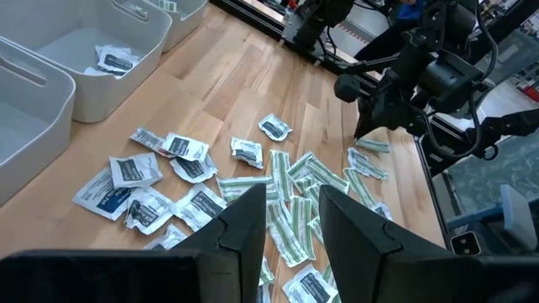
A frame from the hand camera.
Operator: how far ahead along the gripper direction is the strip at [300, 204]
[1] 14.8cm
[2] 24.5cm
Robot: 2
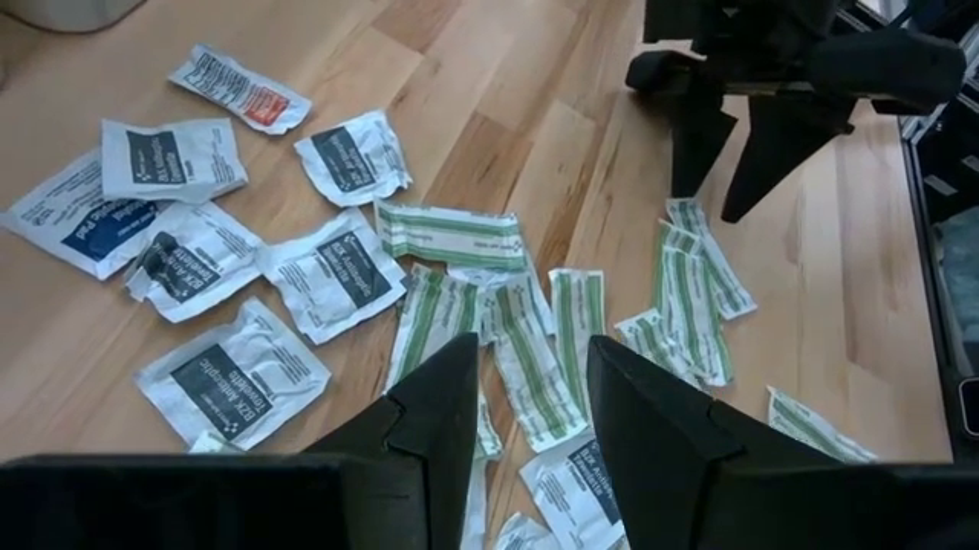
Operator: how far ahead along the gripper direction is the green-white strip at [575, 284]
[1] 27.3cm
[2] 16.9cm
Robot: 2
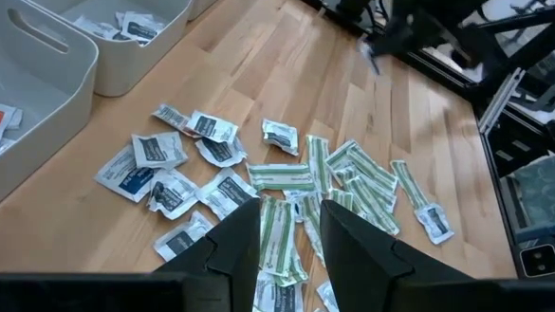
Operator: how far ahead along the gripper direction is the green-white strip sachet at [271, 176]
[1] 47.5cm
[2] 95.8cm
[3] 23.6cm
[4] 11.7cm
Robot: 3
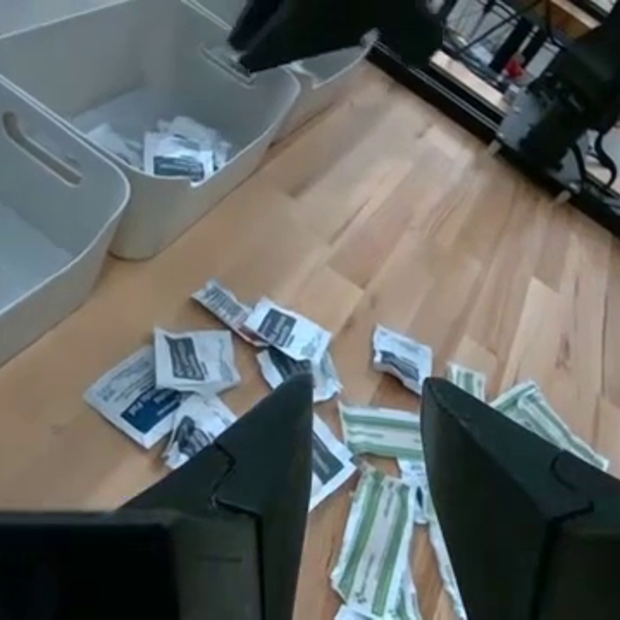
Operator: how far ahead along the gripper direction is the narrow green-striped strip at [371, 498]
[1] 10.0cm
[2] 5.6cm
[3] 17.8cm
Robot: 3
